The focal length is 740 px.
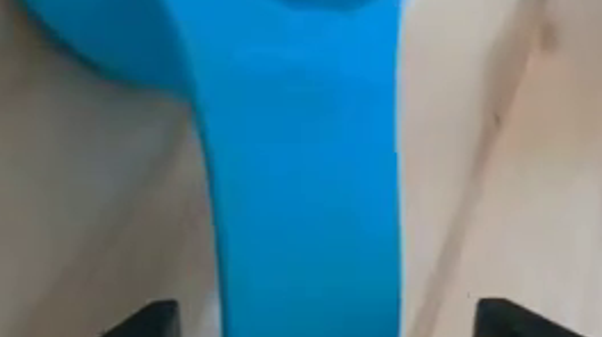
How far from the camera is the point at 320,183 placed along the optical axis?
94mm

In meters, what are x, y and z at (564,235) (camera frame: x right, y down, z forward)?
(0.072, 0.019, 0.208)

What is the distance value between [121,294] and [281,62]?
0.146 feet

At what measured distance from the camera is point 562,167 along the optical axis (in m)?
0.22

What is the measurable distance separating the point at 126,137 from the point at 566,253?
13.4cm

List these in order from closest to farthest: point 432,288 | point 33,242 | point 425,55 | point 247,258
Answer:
1. point 247,258
2. point 33,242
3. point 432,288
4. point 425,55

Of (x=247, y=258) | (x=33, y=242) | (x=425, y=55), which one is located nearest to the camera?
(x=247, y=258)

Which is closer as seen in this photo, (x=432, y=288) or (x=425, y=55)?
(x=432, y=288)

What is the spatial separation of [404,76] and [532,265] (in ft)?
0.19

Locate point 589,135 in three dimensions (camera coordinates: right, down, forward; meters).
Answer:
(0.091, -0.010, 0.241)

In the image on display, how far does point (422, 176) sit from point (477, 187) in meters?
0.02

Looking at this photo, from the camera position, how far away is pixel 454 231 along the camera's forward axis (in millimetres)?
175

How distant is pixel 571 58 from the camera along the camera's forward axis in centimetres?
25.4

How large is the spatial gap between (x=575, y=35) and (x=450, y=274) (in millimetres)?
135

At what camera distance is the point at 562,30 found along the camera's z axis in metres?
0.26

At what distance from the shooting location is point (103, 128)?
121 millimetres

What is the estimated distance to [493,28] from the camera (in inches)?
8.91

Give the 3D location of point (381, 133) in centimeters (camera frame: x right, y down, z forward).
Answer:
(1.1, -0.5, 10.5)

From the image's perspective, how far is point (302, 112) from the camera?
9.5cm

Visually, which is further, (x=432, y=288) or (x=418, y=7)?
(x=418, y=7)

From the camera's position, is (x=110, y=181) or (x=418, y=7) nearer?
(x=110, y=181)

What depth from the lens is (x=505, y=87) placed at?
21.7 cm
